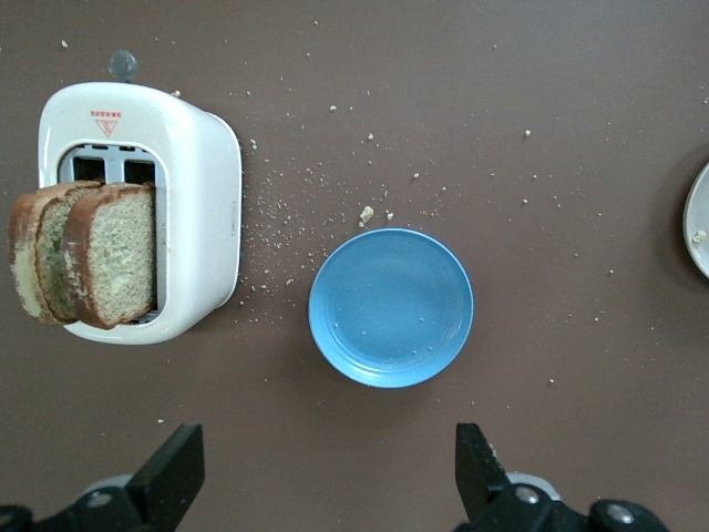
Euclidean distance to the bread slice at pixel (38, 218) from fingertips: 10 inches.
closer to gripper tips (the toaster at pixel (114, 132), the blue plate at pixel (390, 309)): The toaster.
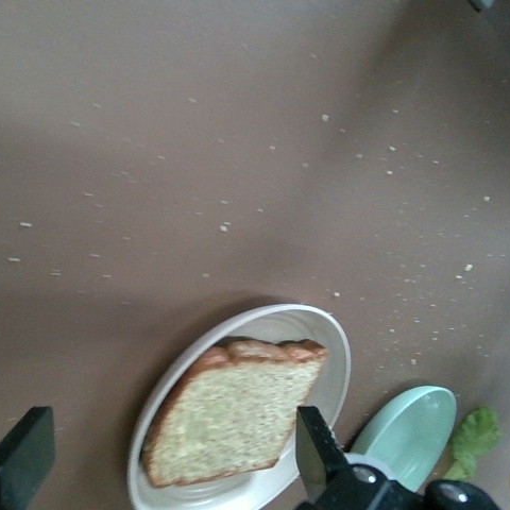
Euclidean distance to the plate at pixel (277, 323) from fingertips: 6 inches.
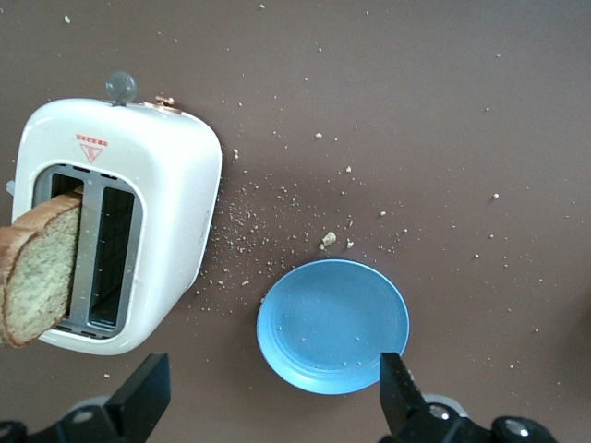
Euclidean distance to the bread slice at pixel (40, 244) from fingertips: 8 inches.
